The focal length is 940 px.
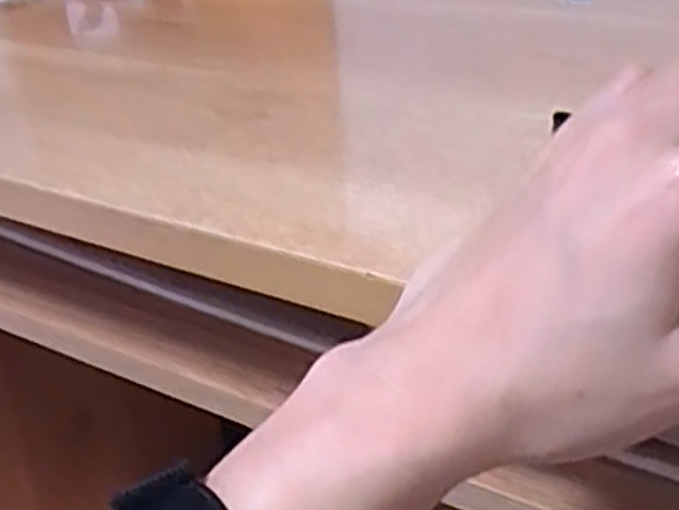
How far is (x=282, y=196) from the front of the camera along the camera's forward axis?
34.6 centimetres

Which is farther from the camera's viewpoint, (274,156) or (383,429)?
(274,156)

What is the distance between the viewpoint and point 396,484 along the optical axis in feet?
0.71

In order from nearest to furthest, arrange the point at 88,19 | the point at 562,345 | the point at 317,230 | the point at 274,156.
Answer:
the point at 562,345
the point at 317,230
the point at 274,156
the point at 88,19

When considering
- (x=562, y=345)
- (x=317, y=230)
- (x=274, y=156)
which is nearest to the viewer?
(x=562, y=345)

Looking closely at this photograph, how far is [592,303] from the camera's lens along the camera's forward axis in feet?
0.69

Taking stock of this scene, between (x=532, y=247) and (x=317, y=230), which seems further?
(x=317, y=230)

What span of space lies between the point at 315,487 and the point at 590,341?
0.07 meters

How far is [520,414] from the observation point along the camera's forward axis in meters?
0.22

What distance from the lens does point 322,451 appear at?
221 millimetres

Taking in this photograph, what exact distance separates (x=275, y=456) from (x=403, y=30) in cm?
64.8

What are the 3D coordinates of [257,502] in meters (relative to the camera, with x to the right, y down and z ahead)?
(-0.019, 0.056, 0.215)

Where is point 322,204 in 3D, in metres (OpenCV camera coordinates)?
(-0.006, -0.018, 0.337)

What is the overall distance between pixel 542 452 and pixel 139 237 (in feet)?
0.92

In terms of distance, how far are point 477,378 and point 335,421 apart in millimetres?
35

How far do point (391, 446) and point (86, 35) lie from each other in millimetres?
618

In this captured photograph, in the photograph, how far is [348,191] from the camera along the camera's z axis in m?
0.34

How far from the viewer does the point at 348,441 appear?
220 mm

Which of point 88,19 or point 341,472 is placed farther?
point 88,19

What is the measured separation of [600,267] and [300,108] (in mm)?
245

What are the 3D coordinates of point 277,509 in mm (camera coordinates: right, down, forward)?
(-14, 57, 214)

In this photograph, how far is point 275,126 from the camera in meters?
0.41

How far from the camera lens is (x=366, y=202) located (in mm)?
332
